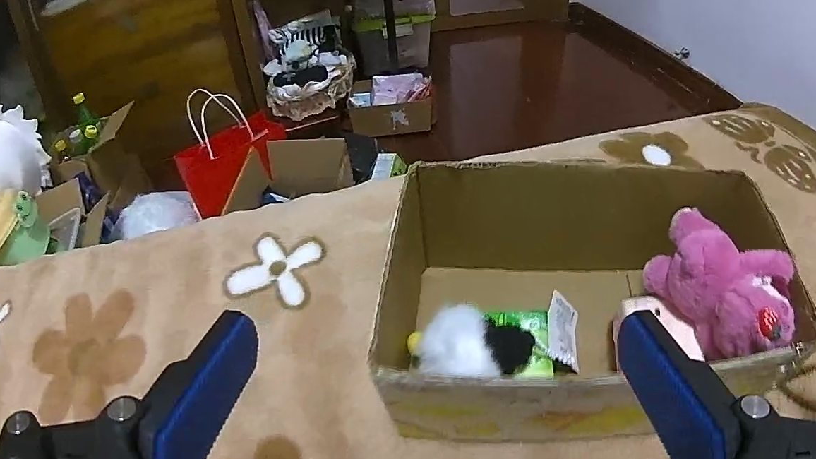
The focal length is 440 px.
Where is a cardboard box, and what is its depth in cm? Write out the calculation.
Position in the image: (406, 116)
Edges: (347, 103), (434, 124)
Size in the image = √((434 - 347)² + (124 - 103)²) = 89 px
Physical size ≈ 25.8 cm
Distance = focal length · physical size / size in the image = 440 · 25.8 / 89 = 127.6 cm
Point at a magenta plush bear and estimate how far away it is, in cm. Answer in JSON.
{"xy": [732, 294], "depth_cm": 19.9}
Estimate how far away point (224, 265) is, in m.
0.365
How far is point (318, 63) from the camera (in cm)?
118.4
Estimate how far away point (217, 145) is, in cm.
79.9
